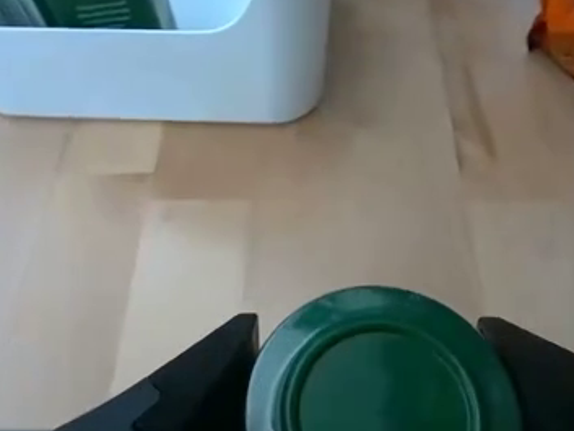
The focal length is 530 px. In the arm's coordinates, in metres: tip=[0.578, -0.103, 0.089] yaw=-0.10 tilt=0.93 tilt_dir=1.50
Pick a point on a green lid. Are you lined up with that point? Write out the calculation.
Green lid: at (382, 407)
Spot straight below the gripper: (356, 340)
Offset right in the picture ~ 0.003 m
Offset up in the picture ~ -0.020 m
Picture right, in the arm's axes = (cos(yaw), sin(yaw)) = (cos(-0.10), sin(-0.10)) = (0.995, -0.100)
Picture up, in the arm's axes = (-sin(yaw), cos(yaw)) = (0.100, 0.995)
Move = offset right * picture right + offset up * picture up = 0.003 * (0.995, -0.100) + (-0.020) * (0.100, 0.995) = (0.001, -0.020) m
Target = tip + move = (0.578, -0.103) + (0.001, -0.020) = (0.579, -0.123) m
Length of the move = sqrt(0.001**2 + (-0.020)**2) = 0.02002 m
Lined up (within 0.02 m)? 0.02002 >= 0.02, so no
